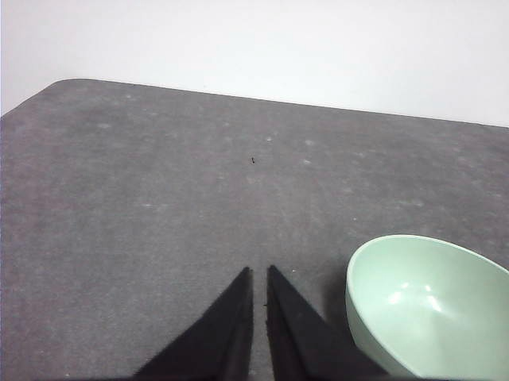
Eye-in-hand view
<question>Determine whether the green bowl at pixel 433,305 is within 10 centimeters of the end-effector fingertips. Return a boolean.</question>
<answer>false</answer>
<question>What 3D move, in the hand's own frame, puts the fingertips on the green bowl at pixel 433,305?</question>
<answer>right 13.7 centimeters, down 11.7 centimeters and forward 13.5 centimeters</answer>
